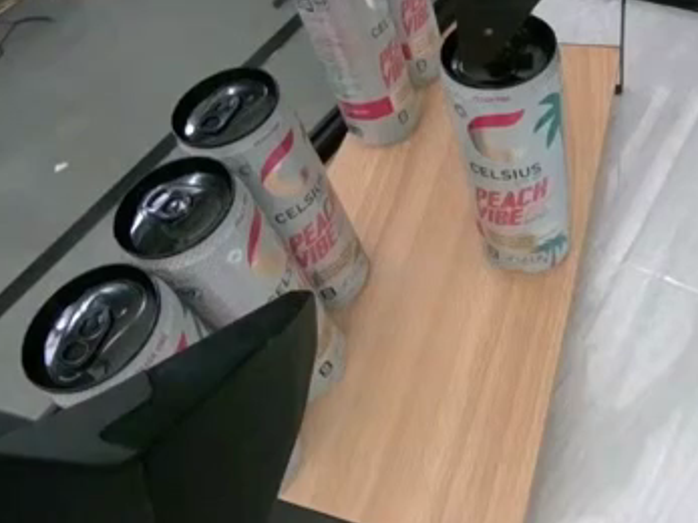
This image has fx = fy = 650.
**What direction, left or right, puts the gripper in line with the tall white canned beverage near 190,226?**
left

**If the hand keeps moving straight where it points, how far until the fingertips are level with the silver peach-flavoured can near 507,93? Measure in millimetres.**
193

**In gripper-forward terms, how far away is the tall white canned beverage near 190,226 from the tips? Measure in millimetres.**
153

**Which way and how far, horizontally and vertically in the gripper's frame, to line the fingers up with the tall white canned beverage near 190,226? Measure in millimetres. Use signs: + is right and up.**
[-118, -46]

